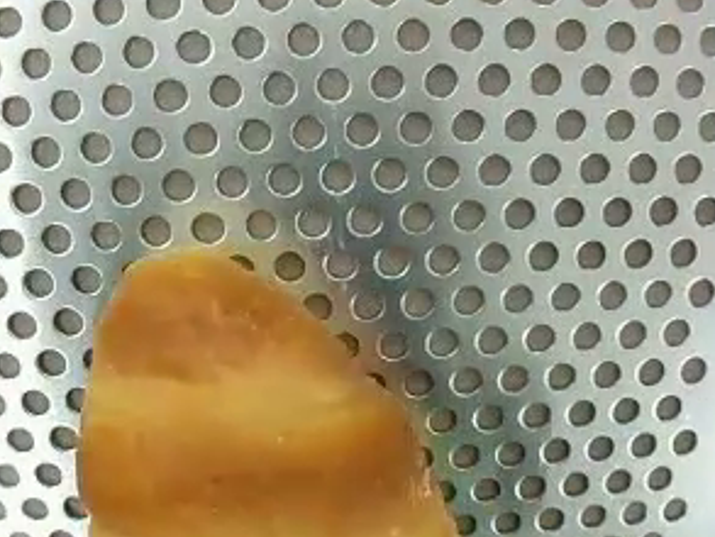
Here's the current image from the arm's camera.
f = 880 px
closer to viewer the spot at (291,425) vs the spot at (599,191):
The spot at (291,425)
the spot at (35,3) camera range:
12.5 cm
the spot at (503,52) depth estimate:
13.2 cm
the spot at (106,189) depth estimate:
13.3 cm
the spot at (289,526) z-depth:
10.1 cm
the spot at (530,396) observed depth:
14.6 cm
